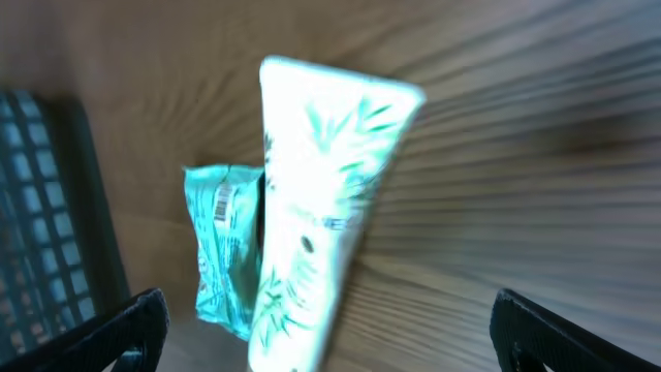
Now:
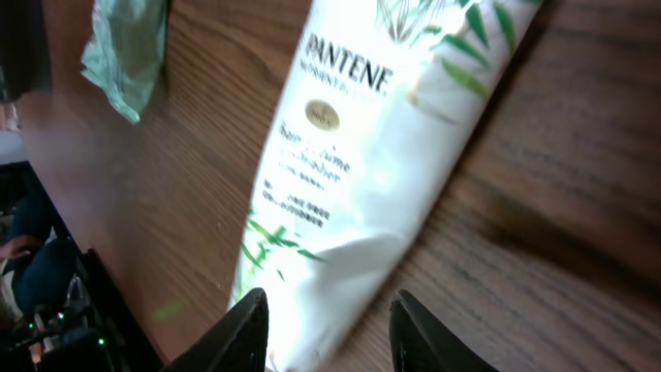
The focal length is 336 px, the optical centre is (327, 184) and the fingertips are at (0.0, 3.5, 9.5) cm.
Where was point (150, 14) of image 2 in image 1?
[250, 253]
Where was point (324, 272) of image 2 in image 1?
out of view
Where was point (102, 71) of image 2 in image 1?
[216, 309]
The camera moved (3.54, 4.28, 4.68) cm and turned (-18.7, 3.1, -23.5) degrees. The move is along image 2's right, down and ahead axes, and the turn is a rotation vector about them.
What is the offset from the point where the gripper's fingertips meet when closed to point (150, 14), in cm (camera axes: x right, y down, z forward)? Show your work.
Match in image 1: (250, 253)
Lens distortion: small
With the camera's turn undone = (250, 253) rotated by (18.7, -3.1, 23.5) degrees = (232, 104)
Parallax in y = 104 - 14 = 90 px
Pixels from centre = 104 - 184 = -80 px
Depth = (focal length · move down - pixels from centre · move ahead) / parallax = (336 · 4.28 - (-80) · 4.68) / 90 = (1438.08 - (-374.4)) / 90 = 1812.48 / 90 = 20.1 cm
Right of the camera ≈ -10.7 cm
Down from the camera ≈ -10.3 cm
From the fingertips = (right, down, depth) - fingertips = (-10.7, -10.3, 20.1) - (0.0, 3.5, 9.5) = (-10.7, -13.8, 10.6) cm
Would the fingertips close on that exact spot? no
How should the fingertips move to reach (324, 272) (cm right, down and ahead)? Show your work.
Match in image 1: out of view, so can't triangulate
Depth ≈ 11.8 cm
Right of the camera = (x - centre x) · depth / focal length = (324 - 327) · 11.8 / 336 = -0.1 cm
Down from the camera = (y - centre y) · depth / focal length = (272 - 184) · 11.8 / 336 = 3.1 cm
From the fingertips = (right, down, depth) - fingertips = (-0.1, 3.1, 11.8) - (0.0, 3.5, 9.5) = (-0.1, -0.4, 2.3) cm
Would the fingertips close on that exact spot? no
